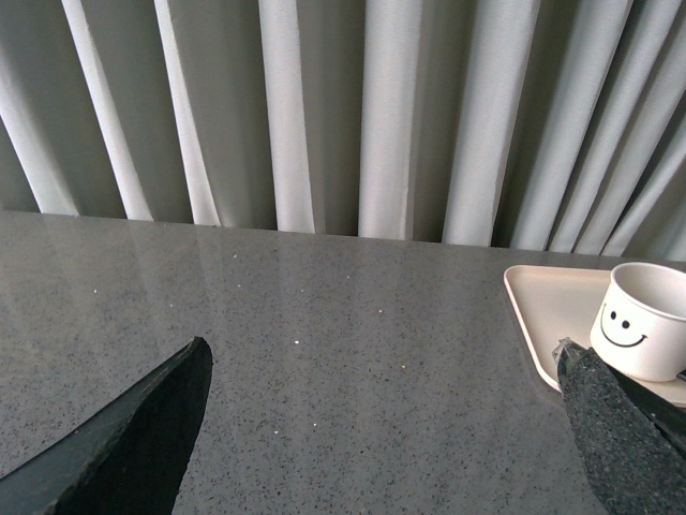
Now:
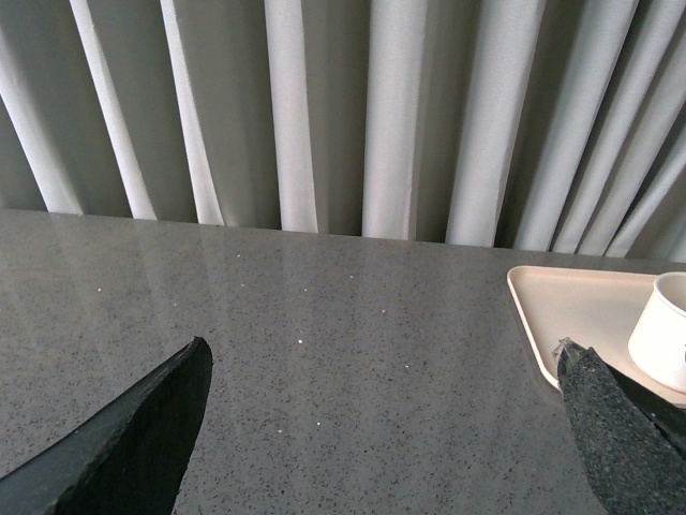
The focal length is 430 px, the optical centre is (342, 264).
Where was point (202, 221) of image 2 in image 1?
[198, 222]
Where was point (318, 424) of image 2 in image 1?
[315, 425]
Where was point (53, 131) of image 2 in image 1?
[48, 132]
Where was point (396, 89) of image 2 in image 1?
[391, 89]
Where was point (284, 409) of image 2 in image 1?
[280, 410]
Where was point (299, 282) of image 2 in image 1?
[296, 283]
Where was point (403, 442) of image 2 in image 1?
[399, 442]
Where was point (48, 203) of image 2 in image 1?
[42, 205]
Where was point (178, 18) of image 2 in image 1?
[173, 19]
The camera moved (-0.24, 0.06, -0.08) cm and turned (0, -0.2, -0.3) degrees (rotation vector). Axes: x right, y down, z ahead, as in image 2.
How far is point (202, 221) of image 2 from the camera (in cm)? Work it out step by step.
In image 1: (198, 222)
Lens distortion: small
With the camera's turn undone = (198, 222) rotated by (0, 0.2, 0.3) degrees = (200, 221)
Disparity in x = 200 - 202 = -2 px, too small to triangulate
Depth ≈ 69.6 cm
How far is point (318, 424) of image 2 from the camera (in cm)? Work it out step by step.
In image 1: (315, 425)
Lens distortion: small
With the camera's turn undone = (315, 425) rotated by (0, 0.2, 0.3) degrees = (316, 425)
Disparity in x = 316 - 318 = -2 px, too small to triangulate
Depth ≈ 37.3 cm
